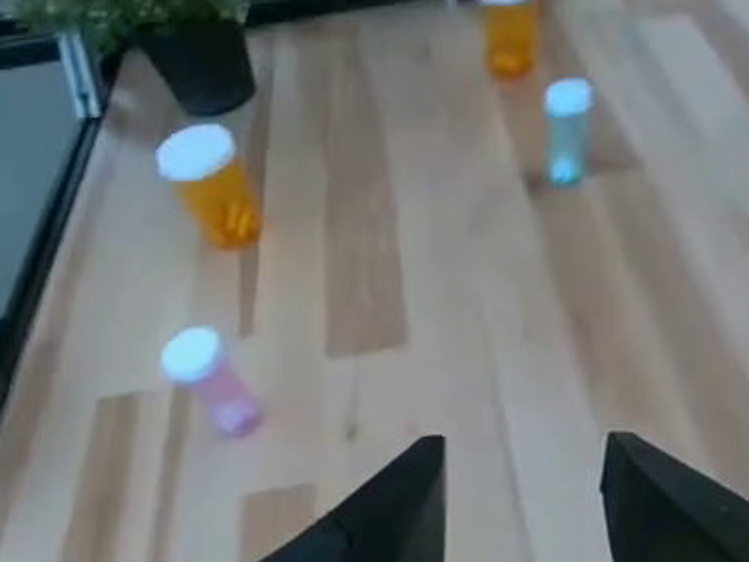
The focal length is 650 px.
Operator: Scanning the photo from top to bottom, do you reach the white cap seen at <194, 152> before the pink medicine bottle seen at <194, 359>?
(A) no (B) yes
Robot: B
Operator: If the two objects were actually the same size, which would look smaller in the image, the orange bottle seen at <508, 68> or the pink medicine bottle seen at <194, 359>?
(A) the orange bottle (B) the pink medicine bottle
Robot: A
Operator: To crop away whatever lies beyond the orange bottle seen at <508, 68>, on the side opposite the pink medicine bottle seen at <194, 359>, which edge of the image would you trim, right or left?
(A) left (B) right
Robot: B
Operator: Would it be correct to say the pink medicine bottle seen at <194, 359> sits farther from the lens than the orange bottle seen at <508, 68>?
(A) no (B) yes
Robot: A
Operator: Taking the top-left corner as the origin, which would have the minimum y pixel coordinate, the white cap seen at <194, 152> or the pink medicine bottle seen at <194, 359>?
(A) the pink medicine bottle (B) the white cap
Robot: B
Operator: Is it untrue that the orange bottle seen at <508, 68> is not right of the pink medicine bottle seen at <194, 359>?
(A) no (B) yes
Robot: B
